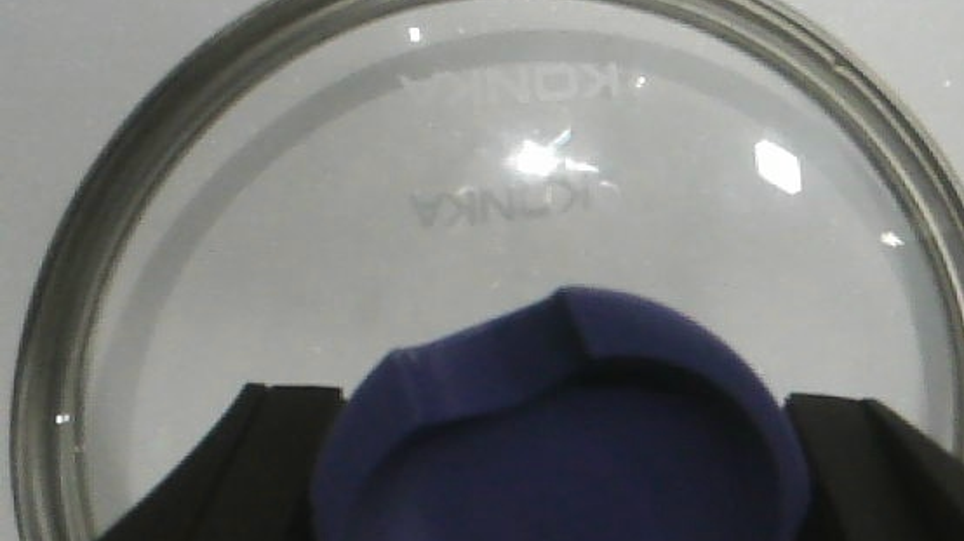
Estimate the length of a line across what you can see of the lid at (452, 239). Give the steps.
True span ~ 16.2 cm
Endpoints: (41, 278), (959, 192)
Span in pixels = sqrt((959 - 41)**2 + (278 - 192)**2) = 922 px
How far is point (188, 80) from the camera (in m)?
0.15
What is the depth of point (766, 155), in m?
0.17
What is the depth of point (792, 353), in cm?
16.8
